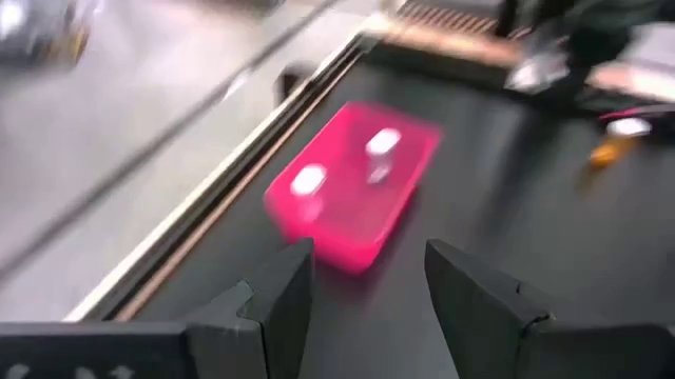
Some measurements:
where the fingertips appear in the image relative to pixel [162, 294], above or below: above
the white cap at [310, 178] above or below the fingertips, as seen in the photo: above
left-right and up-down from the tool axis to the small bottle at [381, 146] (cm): right: 3.6 and down: 3.1
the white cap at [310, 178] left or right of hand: left
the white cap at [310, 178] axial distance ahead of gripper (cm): 24.9
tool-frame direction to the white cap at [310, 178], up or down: down
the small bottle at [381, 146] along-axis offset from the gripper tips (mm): 298
